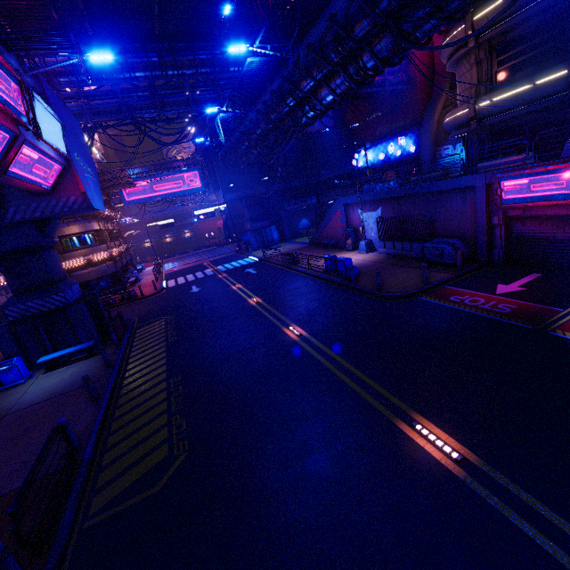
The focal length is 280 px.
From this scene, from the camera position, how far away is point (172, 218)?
171 feet

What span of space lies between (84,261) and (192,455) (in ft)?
90.2

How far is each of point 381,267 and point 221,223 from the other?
66.0m

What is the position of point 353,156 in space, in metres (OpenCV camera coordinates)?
(9.94, -18.78, 41.59)

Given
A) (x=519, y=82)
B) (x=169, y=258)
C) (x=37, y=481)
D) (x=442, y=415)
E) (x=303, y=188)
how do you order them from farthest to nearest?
(x=169, y=258), (x=303, y=188), (x=519, y=82), (x=37, y=481), (x=442, y=415)

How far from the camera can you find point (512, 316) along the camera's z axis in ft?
33.9

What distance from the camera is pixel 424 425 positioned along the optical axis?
22.3 ft

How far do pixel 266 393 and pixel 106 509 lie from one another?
4.73 meters

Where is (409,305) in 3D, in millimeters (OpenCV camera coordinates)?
(5677, 956, 13023)

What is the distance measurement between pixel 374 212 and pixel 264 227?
19645mm

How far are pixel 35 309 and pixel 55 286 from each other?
1493 mm

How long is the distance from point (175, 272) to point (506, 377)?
36321mm

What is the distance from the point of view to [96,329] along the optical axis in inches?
667

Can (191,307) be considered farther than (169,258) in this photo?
No

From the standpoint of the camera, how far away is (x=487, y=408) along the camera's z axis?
6.85 m

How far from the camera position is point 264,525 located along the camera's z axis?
17.9 ft

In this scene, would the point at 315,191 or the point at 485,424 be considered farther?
the point at 315,191

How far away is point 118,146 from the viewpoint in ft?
196

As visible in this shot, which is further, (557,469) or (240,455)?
(240,455)

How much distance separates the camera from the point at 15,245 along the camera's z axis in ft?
46.8

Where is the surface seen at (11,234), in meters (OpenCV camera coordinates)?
(-13.56, -2.49, 14.11)

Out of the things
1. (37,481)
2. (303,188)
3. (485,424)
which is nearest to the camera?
(485,424)

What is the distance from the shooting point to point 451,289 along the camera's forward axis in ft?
44.8
